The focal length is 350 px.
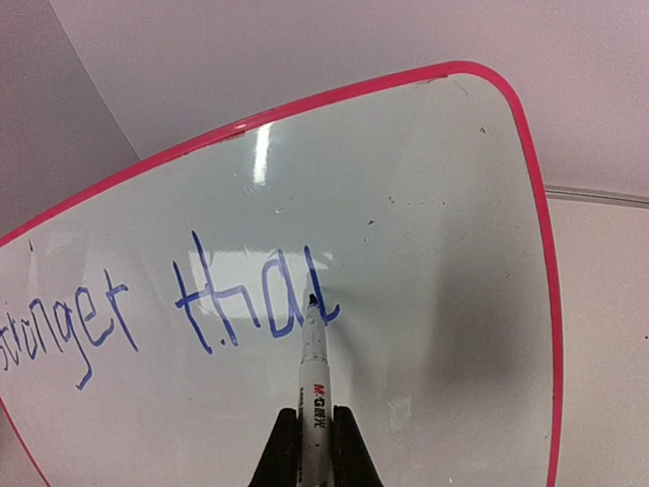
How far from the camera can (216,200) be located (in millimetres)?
147

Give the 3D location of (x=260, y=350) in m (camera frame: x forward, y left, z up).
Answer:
(0.154, 0.026, -0.049)

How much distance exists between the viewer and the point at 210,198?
147 mm

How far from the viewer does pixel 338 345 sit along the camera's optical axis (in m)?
0.149

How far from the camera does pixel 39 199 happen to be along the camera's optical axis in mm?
568

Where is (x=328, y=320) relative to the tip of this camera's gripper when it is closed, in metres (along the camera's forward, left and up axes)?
(0.054, -0.002, 0.019)

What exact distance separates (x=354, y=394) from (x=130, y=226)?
0.133 m

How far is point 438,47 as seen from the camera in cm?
35.7

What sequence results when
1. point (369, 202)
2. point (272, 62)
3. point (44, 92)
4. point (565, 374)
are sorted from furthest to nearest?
point (44, 92) → point (272, 62) → point (565, 374) → point (369, 202)

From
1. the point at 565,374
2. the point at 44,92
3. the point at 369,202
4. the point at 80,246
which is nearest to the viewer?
the point at 369,202

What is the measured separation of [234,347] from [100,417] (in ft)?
0.398

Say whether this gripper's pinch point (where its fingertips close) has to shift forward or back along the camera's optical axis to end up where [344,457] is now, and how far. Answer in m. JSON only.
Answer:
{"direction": "back", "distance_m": 0.024}

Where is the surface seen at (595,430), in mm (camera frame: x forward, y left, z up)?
(202, -237, -159)

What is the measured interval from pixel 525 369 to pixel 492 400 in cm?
2.2

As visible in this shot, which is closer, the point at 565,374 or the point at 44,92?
the point at 565,374

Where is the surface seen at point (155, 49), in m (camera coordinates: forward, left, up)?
(0.513, 0.288, 0.348)

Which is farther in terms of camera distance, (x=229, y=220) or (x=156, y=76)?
(x=156, y=76)

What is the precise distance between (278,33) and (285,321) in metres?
0.427

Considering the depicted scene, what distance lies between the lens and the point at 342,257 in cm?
14.3

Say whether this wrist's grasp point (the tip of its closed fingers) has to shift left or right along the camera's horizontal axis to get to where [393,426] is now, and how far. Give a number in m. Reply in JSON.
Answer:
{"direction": "right", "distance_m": 0.035}

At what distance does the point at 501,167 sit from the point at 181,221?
14.1 cm

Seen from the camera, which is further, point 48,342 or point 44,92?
point 44,92

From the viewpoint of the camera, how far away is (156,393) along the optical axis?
0.166m

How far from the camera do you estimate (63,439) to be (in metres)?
0.191

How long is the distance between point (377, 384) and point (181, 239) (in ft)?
0.364

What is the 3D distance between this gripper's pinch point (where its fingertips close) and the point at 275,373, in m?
0.065

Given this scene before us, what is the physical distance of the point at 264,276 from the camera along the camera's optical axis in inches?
5.86
